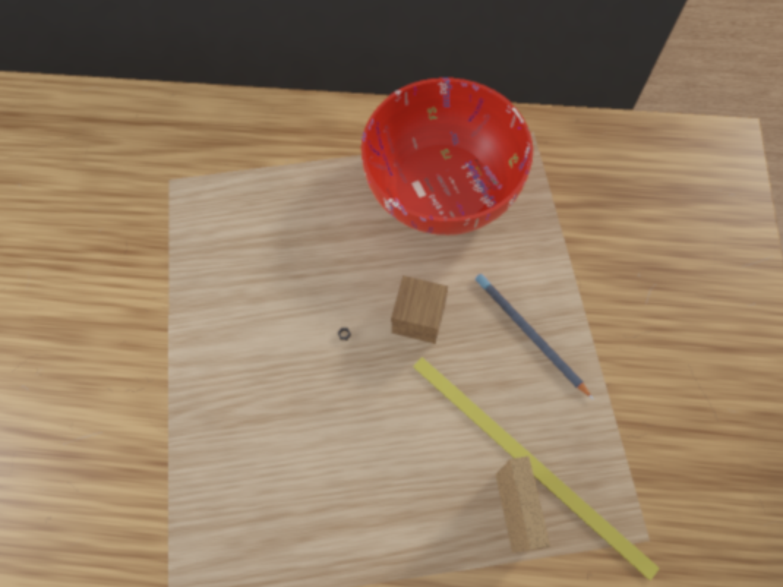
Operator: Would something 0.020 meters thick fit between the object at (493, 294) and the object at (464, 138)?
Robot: yes
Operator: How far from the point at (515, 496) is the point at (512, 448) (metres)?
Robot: 0.073
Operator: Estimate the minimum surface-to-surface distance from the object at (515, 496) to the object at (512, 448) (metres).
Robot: 0.008
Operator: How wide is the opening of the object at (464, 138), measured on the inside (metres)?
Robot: 0.131
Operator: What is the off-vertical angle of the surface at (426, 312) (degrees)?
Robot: 90
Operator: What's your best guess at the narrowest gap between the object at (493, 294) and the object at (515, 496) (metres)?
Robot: 0.080
